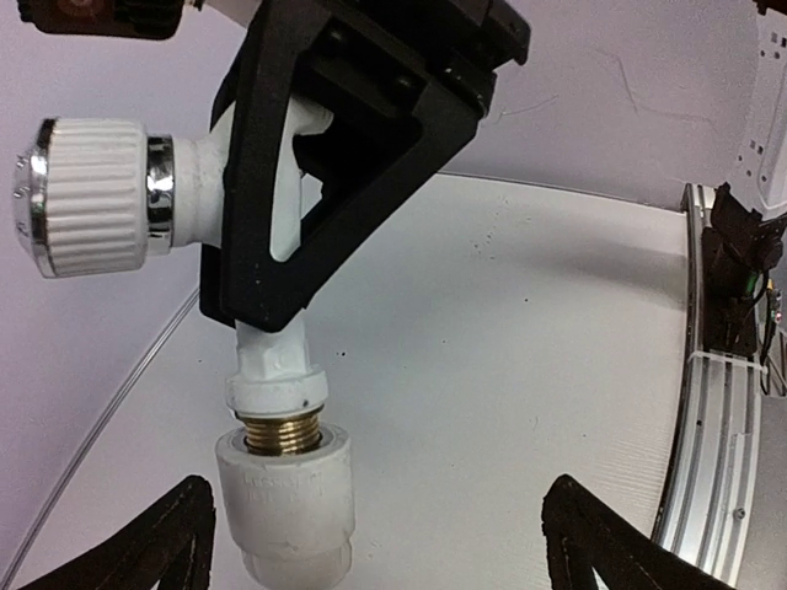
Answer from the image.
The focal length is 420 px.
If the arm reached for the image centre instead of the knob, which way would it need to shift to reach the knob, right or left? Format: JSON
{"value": "left"}
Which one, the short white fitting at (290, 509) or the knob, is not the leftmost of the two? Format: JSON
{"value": "the short white fitting"}
